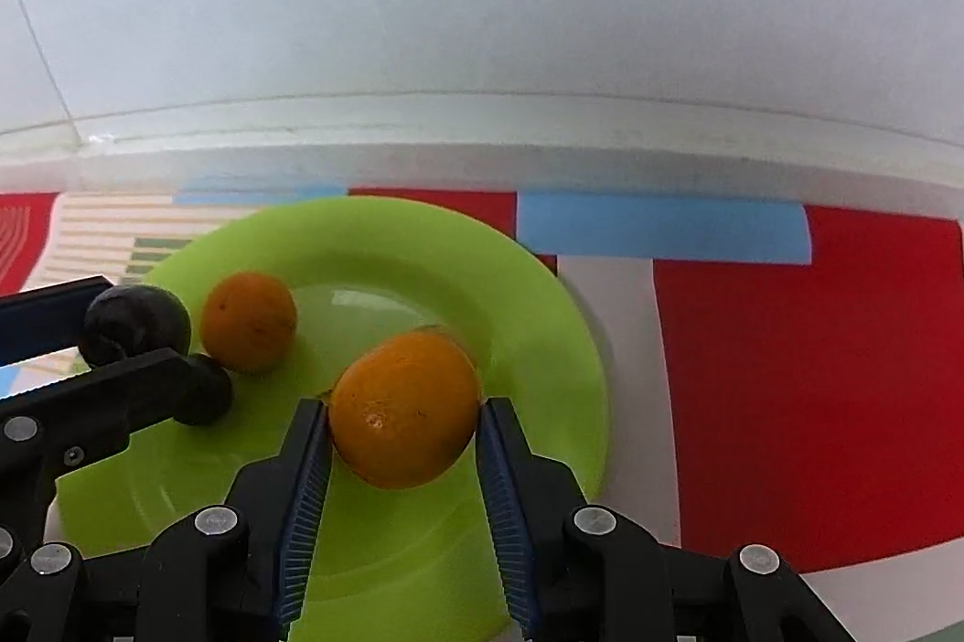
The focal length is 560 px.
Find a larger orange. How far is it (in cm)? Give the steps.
Position in the image: (402, 408)
Edge pixels: (339, 451), (475, 371)
Apparent span = √((475 − 339)² + (451 − 371)²) = 158 px
Physical span ≈ 3.4 cm
Depth = focal length × physical span / apparent span = 560 × 3.4 / 158 = 12.1 cm
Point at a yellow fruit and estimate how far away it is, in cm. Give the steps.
Position in the image: (250, 317)
Edge pixels: (236, 370), (260, 273)
Apparent span = √((260 − 236)² + (370 − 273)²) = 100 px
Physical span ≈ 4.0 cm
Depth = focal length × physical span / apparent span = 560 × 4.0 / 100 = 22.4 cm
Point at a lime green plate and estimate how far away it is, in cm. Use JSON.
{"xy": [402, 585], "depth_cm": 15.8}
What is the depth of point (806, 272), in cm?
22.6
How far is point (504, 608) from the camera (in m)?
0.141
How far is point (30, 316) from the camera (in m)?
0.125
